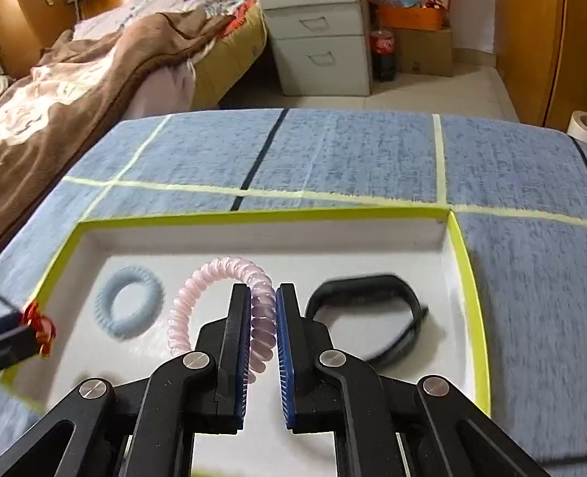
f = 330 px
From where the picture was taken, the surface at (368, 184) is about 9.7 in away.
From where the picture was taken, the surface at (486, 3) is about 42.1 in away.
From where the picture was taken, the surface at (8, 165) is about 20.7 in away.
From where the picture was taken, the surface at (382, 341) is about 6.7 in away.
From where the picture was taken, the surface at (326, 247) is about 8.4 in away.
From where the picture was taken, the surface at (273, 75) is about 52.6 in away.
